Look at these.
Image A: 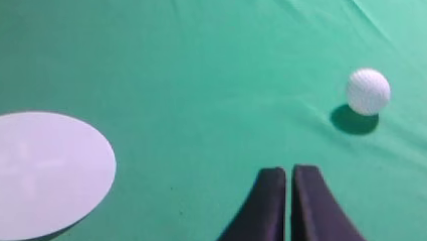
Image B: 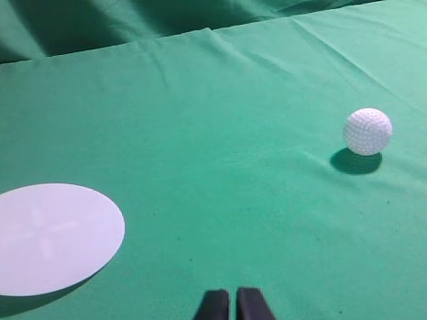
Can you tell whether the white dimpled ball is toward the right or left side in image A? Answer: right
